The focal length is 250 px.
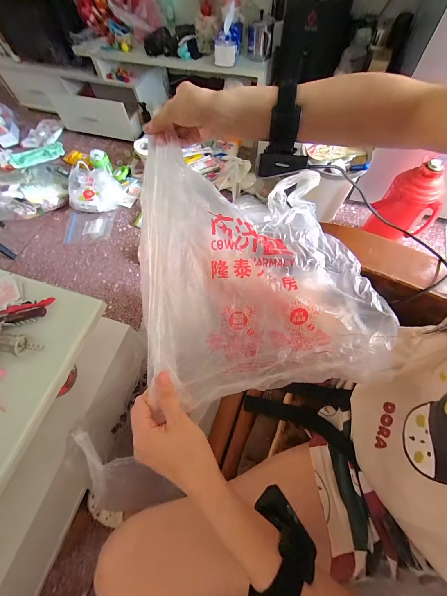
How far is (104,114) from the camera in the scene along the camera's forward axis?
1518 millimetres

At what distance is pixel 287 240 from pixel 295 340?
161 mm

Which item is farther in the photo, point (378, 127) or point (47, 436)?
point (47, 436)

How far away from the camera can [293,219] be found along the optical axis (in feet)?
1.333

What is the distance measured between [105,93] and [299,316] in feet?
6.831

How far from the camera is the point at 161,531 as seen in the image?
319mm

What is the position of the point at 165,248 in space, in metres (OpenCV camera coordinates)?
(-0.078, -0.066, 0.332)

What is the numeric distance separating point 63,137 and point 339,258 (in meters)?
1.994

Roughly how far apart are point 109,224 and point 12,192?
41.3 centimetres

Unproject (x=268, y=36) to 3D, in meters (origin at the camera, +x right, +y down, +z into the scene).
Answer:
(0.224, -1.296, 1.220)

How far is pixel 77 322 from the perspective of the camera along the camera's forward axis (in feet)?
1.485

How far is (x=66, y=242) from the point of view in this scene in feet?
4.032

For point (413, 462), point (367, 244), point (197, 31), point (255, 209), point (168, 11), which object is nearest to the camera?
point (413, 462)

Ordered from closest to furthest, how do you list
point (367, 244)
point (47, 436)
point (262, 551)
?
point (262, 551) → point (367, 244) → point (47, 436)

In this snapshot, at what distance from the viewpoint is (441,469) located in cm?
24.3

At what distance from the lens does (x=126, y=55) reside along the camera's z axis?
4.466 feet

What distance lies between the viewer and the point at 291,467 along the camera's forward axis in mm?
433

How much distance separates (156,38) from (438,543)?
187.3cm

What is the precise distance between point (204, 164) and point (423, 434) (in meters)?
1.395

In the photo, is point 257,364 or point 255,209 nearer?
point 257,364

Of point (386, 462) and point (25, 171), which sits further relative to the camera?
point (25, 171)

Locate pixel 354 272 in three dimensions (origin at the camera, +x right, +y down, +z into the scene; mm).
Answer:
(202, -40, 381)

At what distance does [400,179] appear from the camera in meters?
0.881
